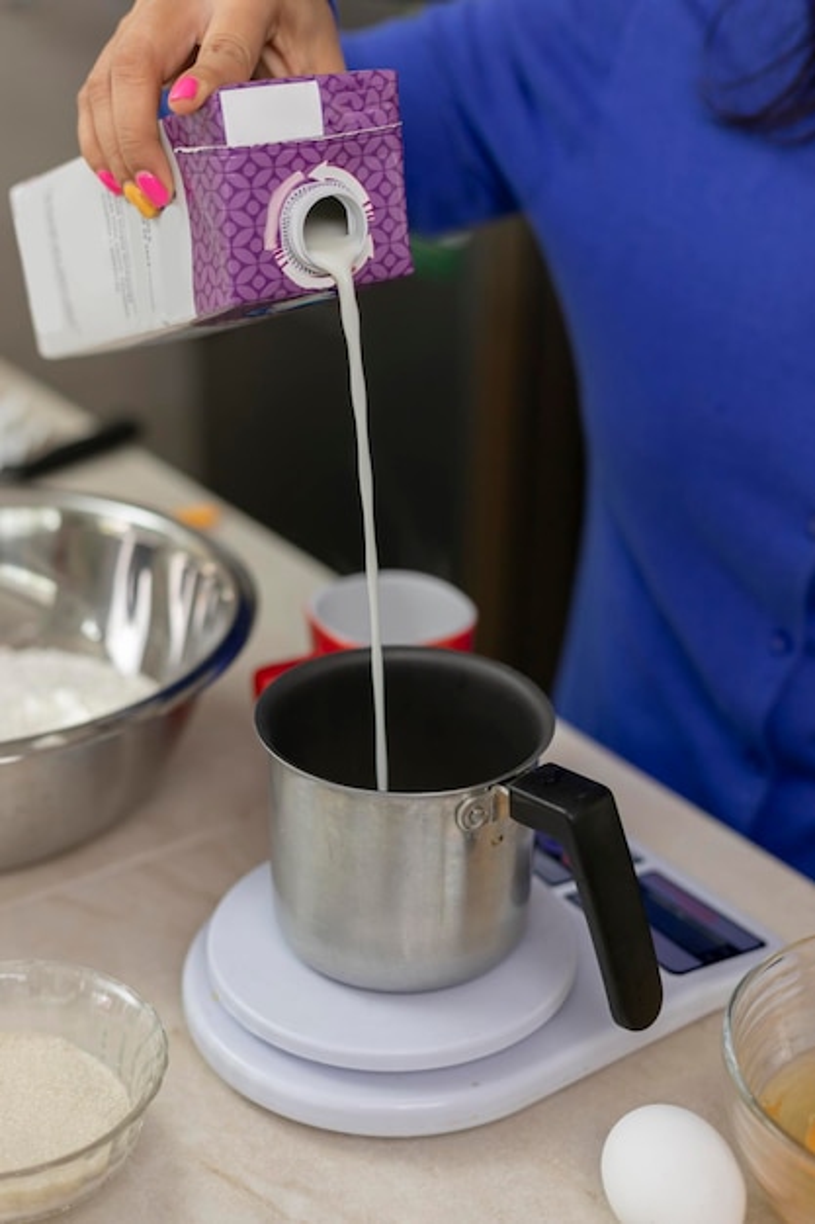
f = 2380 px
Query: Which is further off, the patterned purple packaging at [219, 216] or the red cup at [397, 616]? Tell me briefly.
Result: The red cup is more distant.
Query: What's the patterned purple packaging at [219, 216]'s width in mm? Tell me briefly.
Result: I'd put it at 82 millimetres.
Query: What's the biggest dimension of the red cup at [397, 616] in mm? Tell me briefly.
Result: Probably 112 millimetres.
